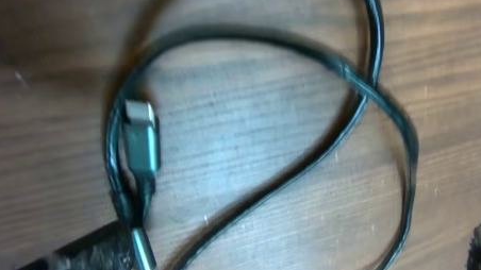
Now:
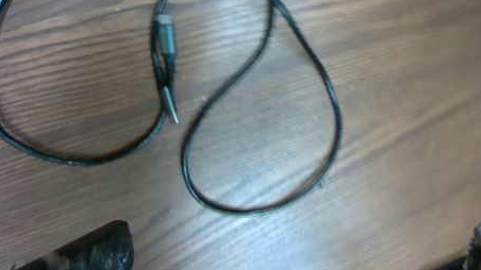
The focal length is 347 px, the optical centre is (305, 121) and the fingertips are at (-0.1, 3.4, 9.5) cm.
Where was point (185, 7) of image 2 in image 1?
[190, 76]
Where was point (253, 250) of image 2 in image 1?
out of view
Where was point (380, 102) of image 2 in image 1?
[463, 203]
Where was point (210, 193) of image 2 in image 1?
out of view
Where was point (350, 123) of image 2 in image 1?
[413, 230]
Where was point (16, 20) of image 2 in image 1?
out of view
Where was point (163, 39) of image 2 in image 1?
[135, 150]
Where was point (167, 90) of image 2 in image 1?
[138, 235]
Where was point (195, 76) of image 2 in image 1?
[193, 189]
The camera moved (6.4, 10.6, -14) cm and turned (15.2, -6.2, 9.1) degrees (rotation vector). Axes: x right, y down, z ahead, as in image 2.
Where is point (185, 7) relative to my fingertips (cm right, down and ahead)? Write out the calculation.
Match in image 1: (190, 76)
Lens distortion: small
Corrected for the turn = (190, 76) rotated by (-15.2, 6.2, -9.1) degrees = (232, 184)
Shift in y = 184 - 7 = 177 px
Pixels from centre = 184 - 121 = 63 px
Depth = (focal length * move down - pixels from centre * move ahead) / shift = (347 * 10.6 - 63 * (-14)) / 177 = (3678.2 - (-882)) / 177 = 4560.2 / 177 = 25.8 cm
Right of the camera = (x - centre x) * depth / focal length = (185 - 305) * 25.8 / 347 = -8.9 cm
Down from the camera = (y - centre y) * depth / focal length = (7 - 121) * 25.8 / 347 = -8.5 cm
Offset = (right, down, depth) - fingertips = (-8.9, -8.5, 25.8) - (-0.1, 3.4, 9.5) = (-8.8, -11.9, 16.3) cm
Between the fingers? no
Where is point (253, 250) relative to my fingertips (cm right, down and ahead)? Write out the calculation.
Match in image 1: out of view, so can't triangulate
Depth by eye ≈ 33.1 cm
Right of the camera = (x - centre x) * depth / focal length = (253 - 305) * 33.1 / 347 = -5.0 cm
Down from the camera = (y - centre y) * depth / focal length = (250 - 121) * 33.1 / 347 = 12.3 cm
Offset = (right, down, depth) - fingertips = (-5.0, 12.3, 33.1) - (-0.1, 3.4, 9.5) = (-4.9, 8.9, 23.6) cm
Between the fingers? no
